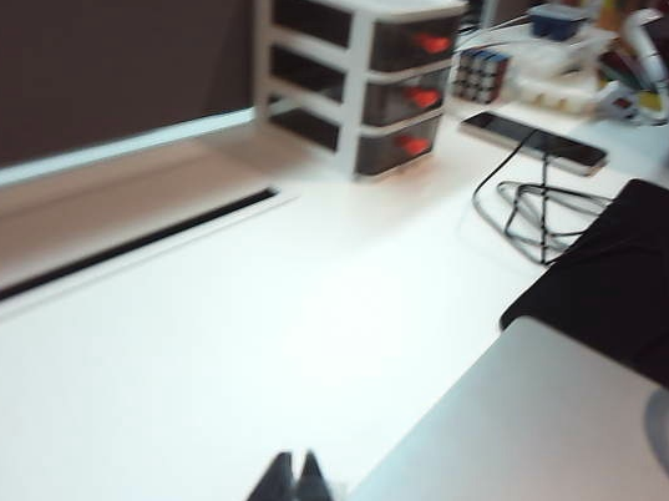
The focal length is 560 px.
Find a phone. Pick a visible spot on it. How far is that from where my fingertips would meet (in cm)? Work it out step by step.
Where the fingertips would meet: pixel (296, 475), depth ≈ 9.5 cm
Phone: pixel (581, 158), depth ≈ 64.0 cm
Ahead = object depth - fingertip depth = 64.0 - 9.5 = 54.5 cm
Right of the fingertips ≈ 26.7 cm
Down from the fingertips ≈ -13.9 cm
Straight-line distance = sqrt(ahead^2 + right^2 + down^2) = sqrt(54.5^2 + 26.7^2 + (-13.9)^2) = 62.3 cm
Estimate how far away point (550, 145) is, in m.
0.663
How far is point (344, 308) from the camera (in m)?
0.381
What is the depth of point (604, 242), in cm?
49.4
